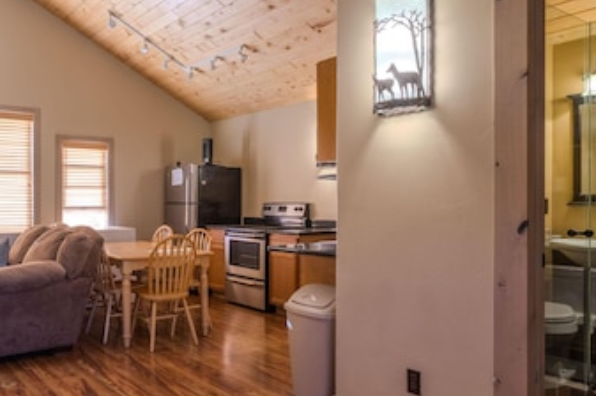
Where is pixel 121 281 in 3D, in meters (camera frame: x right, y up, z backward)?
(-1.58, -0.75, -4.46)

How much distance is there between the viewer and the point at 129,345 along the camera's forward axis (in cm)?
403

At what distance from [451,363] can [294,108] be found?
4468 mm

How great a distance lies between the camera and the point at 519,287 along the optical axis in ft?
7.00

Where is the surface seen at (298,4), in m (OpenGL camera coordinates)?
(-0.04, 1.61, -4.55)

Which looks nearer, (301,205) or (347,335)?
(347,335)

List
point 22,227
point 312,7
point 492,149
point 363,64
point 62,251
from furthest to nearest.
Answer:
point 22,227
point 312,7
point 62,251
point 363,64
point 492,149

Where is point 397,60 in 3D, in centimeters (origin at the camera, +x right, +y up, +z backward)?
(41, 60, -248)

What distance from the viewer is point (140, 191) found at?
266 inches

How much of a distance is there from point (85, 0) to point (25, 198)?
7.74 feet

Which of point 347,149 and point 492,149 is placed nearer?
point 492,149

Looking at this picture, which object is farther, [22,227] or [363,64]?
[22,227]

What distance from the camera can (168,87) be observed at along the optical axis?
22.5 ft

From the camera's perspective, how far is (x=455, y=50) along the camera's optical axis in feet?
7.75

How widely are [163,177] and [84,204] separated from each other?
1.17 meters

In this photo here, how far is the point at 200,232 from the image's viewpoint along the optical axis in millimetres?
4725

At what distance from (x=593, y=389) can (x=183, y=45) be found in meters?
4.74

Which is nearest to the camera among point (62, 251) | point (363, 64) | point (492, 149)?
point (492, 149)

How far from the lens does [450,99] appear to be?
2370 mm

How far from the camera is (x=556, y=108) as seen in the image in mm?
2697

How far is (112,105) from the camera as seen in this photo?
6.45m

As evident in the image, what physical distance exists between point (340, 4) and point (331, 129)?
167 cm

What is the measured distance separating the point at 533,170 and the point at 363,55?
3.16ft
